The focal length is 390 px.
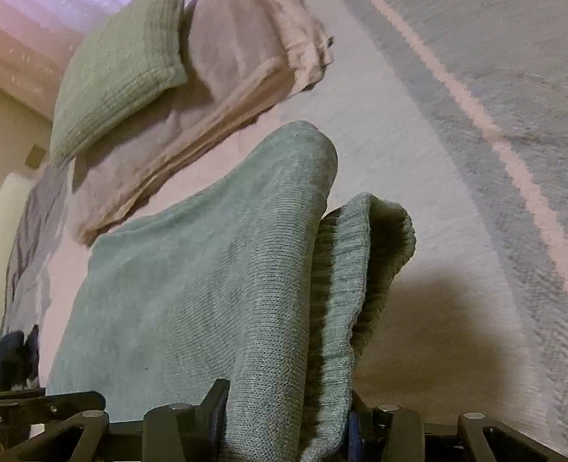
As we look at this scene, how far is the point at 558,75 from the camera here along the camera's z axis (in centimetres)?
34.1

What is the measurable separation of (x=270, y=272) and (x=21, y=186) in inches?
73.07

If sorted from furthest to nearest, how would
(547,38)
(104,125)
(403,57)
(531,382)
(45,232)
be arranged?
(45,232) > (104,125) > (403,57) > (547,38) > (531,382)

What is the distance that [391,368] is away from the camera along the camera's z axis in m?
0.325

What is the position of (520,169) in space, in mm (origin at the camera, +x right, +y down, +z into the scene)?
(232, -69, 331)

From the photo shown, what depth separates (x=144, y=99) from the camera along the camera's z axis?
679mm

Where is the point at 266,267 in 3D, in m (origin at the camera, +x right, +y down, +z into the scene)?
(-0.005, 0.011, 0.113)

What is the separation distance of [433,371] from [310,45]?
543 millimetres

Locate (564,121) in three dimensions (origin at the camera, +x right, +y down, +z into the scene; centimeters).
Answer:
(29.0, -12.6, 31.8)

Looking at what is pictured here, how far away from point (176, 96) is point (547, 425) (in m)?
0.758

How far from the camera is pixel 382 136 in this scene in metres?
0.469

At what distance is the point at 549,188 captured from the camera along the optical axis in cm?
30.5

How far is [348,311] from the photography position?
0.358 feet

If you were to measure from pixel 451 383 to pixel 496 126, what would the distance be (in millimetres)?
271

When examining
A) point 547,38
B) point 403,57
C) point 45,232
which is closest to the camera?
point 547,38

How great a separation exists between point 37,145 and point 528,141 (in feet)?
6.894

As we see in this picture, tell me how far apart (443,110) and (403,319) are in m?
0.257

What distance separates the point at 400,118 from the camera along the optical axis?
0.465 metres

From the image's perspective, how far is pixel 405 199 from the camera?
40.2 centimetres

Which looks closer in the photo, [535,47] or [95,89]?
[535,47]

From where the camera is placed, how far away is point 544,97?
0.344 metres

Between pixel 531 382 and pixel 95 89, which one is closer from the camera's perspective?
pixel 531 382

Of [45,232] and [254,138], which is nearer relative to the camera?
[254,138]
